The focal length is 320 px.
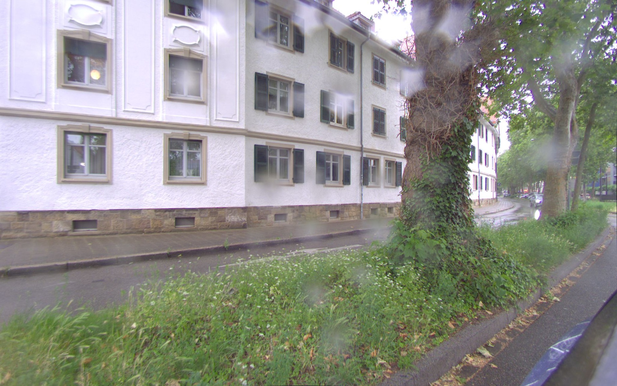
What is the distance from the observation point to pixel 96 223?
1078 centimetres

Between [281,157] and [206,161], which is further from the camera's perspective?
[281,157]

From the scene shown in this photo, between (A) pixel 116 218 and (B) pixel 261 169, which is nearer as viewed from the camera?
(A) pixel 116 218

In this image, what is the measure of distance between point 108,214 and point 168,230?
6.51ft

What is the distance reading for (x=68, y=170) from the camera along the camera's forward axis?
10.9m

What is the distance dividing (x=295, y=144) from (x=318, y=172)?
1.87 meters

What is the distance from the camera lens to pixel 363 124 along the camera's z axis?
705 inches

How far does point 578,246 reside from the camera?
7194 millimetres

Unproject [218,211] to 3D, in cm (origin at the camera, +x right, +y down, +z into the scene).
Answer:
(-333, 83, 1232)

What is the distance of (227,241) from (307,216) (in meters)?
6.17

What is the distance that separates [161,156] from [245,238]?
14.7 feet

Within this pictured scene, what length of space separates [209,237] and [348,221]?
7.49 m

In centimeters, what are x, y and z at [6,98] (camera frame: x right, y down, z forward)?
(-916, -268, 979)

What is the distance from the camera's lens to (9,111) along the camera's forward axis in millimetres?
9763

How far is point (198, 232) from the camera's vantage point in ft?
37.2

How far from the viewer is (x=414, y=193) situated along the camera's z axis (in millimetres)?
4919

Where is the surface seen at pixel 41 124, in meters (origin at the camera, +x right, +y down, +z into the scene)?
(-8.35, -1.97, 10.15)

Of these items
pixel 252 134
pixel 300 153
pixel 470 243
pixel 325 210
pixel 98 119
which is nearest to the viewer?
pixel 470 243

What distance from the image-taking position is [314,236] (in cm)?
1144

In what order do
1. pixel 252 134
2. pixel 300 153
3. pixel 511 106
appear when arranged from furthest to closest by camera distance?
pixel 511 106 > pixel 300 153 > pixel 252 134

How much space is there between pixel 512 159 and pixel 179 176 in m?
84.3

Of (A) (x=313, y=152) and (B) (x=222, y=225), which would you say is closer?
(B) (x=222, y=225)

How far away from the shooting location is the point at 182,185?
38.9 feet
